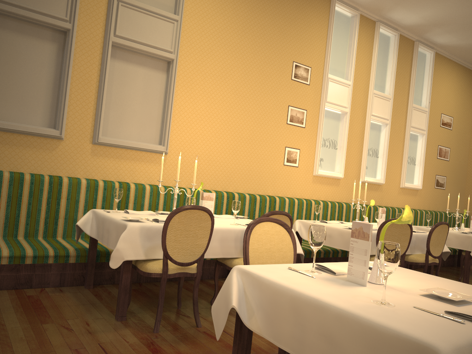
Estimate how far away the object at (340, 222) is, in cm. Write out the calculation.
Edge pixels: (330, 221), (348, 222)
Real size ≈ 24.3 cm
Apparent size = √((348 - 330)² + (222 - 221)²) = 18 px
Focal length ≈ 410 px
Depth = focal length · real size / apparent size = 410 · 24.3 / 18 = 553.5 cm
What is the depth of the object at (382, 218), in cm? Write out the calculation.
Edge pixels: (380, 207), (378, 227)
Real size ≈ 27.6 cm
Apparent size = √((380 - 378)² + (227 - 207)²) = 20 px
Depth = focal length · real size / apparent size = 410 · 27.6 / 20 = 565.8 cm
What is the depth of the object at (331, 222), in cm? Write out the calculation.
Edge pixels: (319, 221), (340, 222)
Real size ≈ 28.5 cm
Apparent size = √((340 - 319)² + (222 - 221)²) = 21 px
Depth = focal length · real size / apparent size = 410 · 28.5 / 21 = 556.4 cm
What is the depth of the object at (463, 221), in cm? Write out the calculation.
Edge pixels: (466, 210), (461, 230)
Real size ≈ 36.6 cm
Apparent size = √((466 - 461)² + (230 - 210)²) = 21 px
Depth = focal length · real size / apparent size = 410 · 36.6 / 21 = 714.6 cm
